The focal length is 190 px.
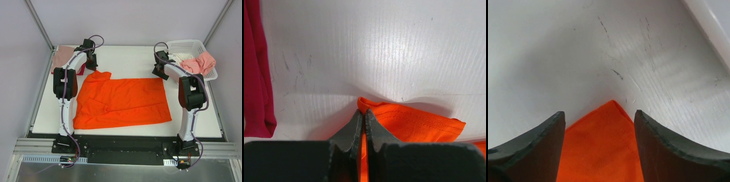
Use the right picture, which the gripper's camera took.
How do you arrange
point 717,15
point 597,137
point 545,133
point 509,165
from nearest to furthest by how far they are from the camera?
point 509,165 < point 545,133 < point 717,15 < point 597,137

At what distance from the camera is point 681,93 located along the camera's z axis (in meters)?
0.17

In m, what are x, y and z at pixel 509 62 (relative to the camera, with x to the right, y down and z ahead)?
(-0.087, -0.026, 0.161)

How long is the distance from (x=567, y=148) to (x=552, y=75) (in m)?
0.07

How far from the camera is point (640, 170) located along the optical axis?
0.19 meters

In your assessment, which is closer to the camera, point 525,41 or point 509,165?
point 509,165

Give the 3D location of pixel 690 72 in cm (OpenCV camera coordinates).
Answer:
(7.0, -1.7, 16.7)

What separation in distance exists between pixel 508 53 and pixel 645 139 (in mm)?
133

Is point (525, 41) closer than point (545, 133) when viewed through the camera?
No

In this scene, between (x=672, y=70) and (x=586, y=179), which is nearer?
(x=672, y=70)

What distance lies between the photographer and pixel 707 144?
183 millimetres

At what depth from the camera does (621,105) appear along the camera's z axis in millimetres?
172

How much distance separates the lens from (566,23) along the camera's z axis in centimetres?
15.5

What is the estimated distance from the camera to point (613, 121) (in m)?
0.17

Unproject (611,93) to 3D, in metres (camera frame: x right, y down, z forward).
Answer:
(0.002, 0.001, 0.169)

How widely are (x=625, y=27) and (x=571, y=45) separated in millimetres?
48

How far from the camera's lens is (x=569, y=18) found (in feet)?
0.51

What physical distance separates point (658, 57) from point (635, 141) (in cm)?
7.9

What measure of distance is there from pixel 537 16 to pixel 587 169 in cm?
14.6

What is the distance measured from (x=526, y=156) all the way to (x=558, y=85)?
0.334ft

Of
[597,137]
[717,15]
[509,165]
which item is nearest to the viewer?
[509,165]

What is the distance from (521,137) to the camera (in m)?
0.09

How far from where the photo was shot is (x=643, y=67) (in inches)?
6.49
